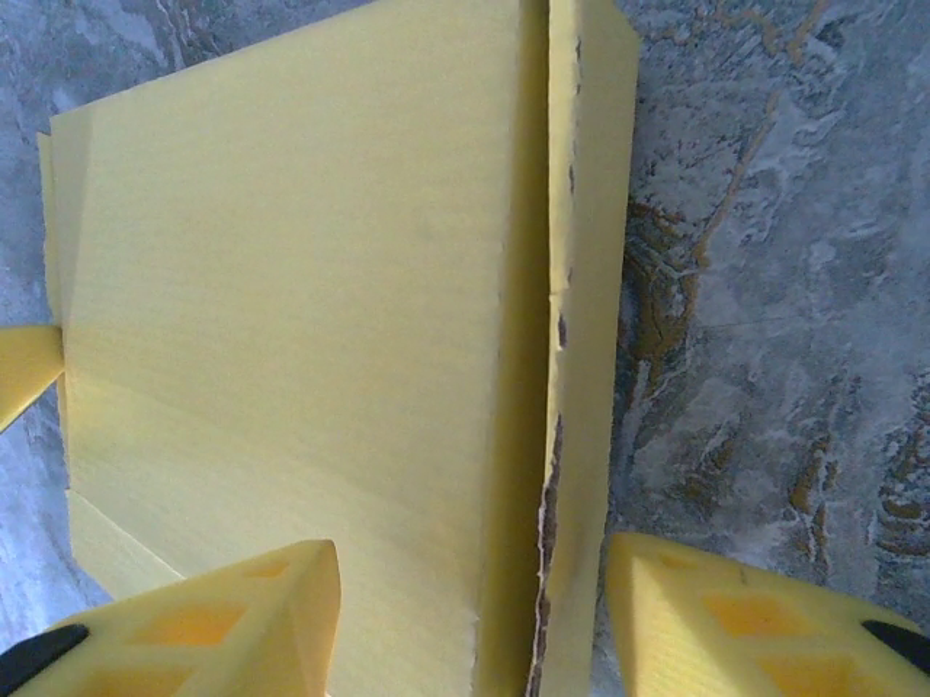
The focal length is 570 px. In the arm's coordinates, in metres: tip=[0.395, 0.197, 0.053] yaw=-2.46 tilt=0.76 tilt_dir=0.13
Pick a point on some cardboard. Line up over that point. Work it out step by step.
Cardboard: at (321, 276)
Spot straight below the gripper: (479, 560)
Gap right in the picture ≈ -0.040 m
Gap up in the picture ≈ 0.049 m
Picture right, in the arm's axes = (cos(yaw), sin(yaw)) = (cos(-2.46), sin(-2.46)) = (-0.777, -0.630)
Picture up, in the arm's axes = (-sin(yaw), cos(yaw)) = (0.630, -0.777)
Move = gap right × picture right + gap up × picture up = -0.040 × (-0.777, -0.630) + 0.049 × (0.630, -0.777) = (0.062, -0.013) m
Target = tip + move = (0.395, 0.197) + (0.062, -0.013) = (0.457, 0.184) m
Length of the move = √(0.062² + (-0.013)²) = 0.063 m
Lined up to begin with (within 0.02 m)? 0.063 ≥ 0.02, so no
